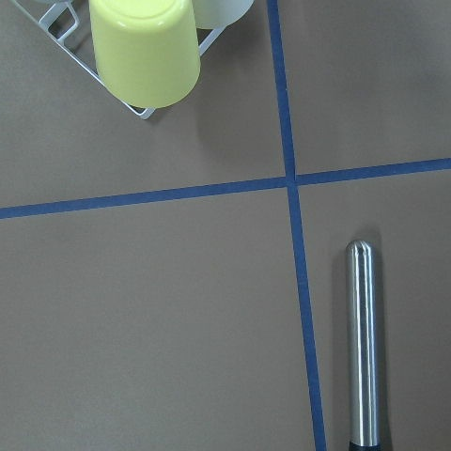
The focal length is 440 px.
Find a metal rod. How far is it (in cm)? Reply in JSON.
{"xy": [361, 270], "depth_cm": 37.8}
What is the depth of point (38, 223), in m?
0.409
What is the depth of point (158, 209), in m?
0.404
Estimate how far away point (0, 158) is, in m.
0.412
